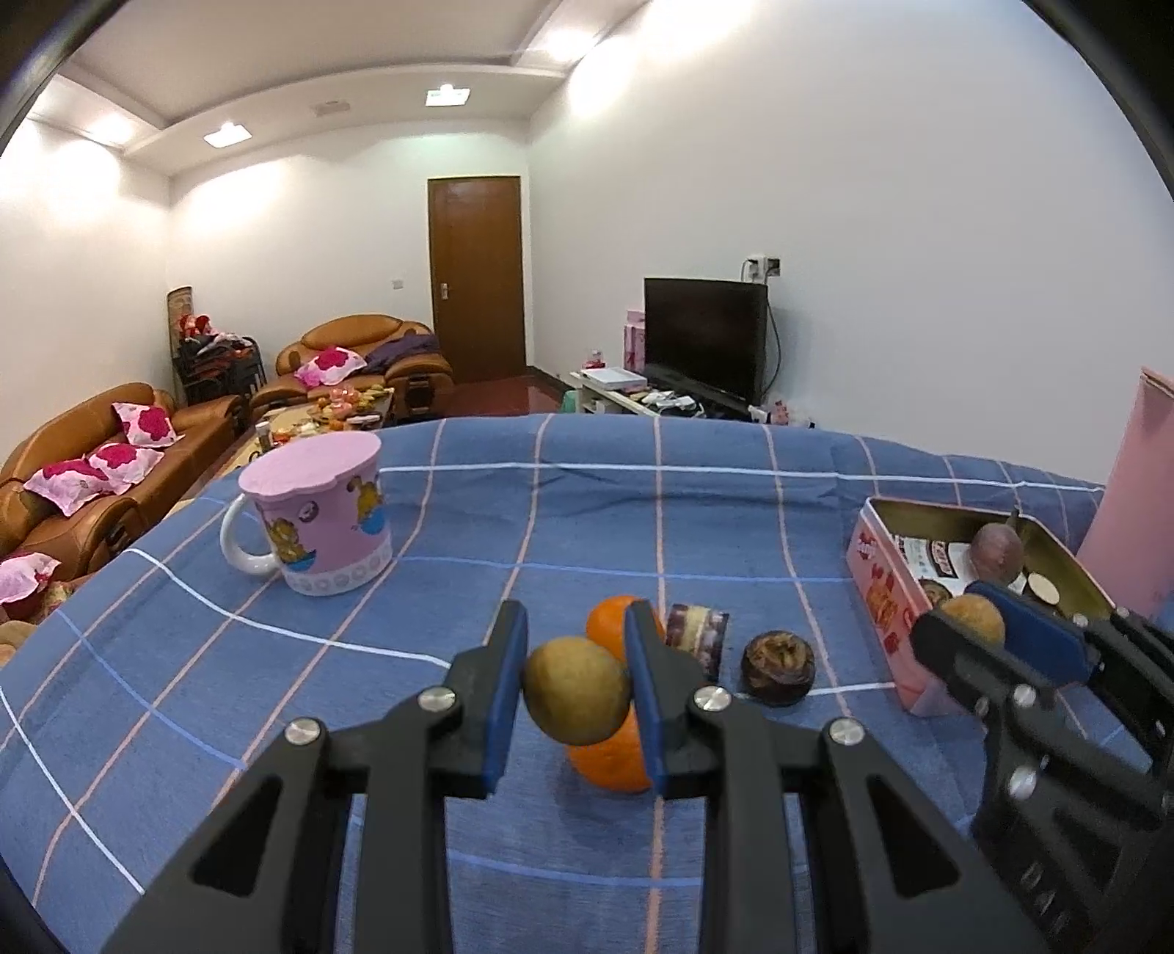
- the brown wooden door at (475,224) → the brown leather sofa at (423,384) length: 74 inches
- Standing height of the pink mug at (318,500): 3 inches
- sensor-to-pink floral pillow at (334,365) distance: 115 inches
